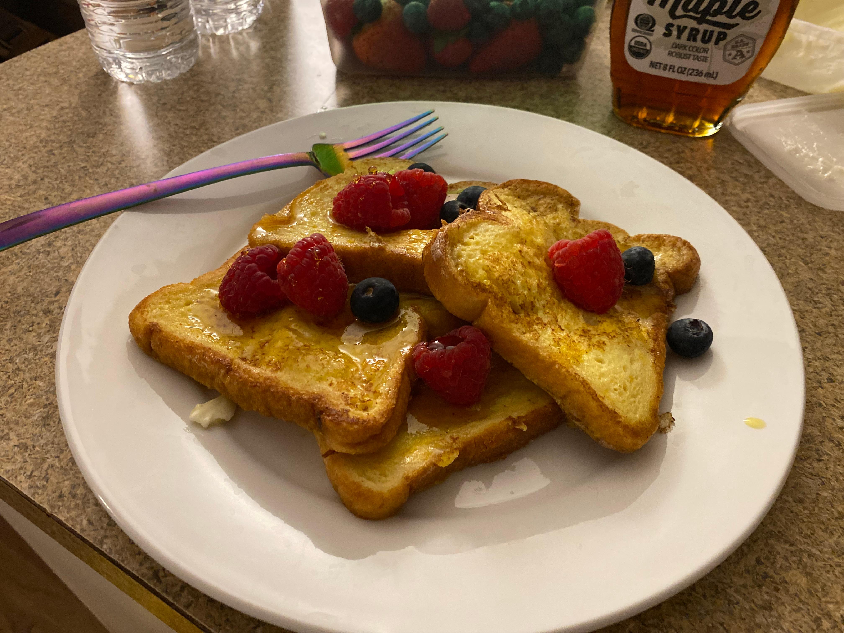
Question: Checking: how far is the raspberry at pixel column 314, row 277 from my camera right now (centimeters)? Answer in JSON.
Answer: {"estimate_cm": 24.8}

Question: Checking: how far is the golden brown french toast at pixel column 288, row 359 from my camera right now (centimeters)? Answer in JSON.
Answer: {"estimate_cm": 24.5}

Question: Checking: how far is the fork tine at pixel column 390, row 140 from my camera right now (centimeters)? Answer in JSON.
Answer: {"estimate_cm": 33.7}

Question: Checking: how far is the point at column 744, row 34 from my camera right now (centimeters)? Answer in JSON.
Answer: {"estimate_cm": 32.0}

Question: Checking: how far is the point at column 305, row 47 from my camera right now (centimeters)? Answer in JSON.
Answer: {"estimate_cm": 45.8}

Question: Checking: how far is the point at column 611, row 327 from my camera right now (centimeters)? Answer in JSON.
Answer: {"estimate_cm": 25.7}

